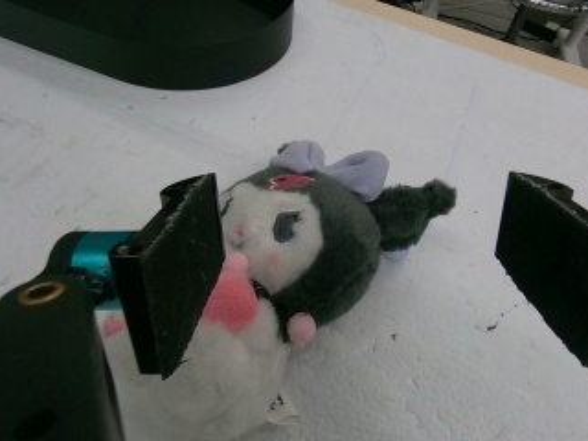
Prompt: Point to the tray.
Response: (169, 46)

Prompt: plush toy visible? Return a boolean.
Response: True

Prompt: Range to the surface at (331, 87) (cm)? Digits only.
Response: 27

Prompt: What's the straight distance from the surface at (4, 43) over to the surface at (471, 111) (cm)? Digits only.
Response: 31

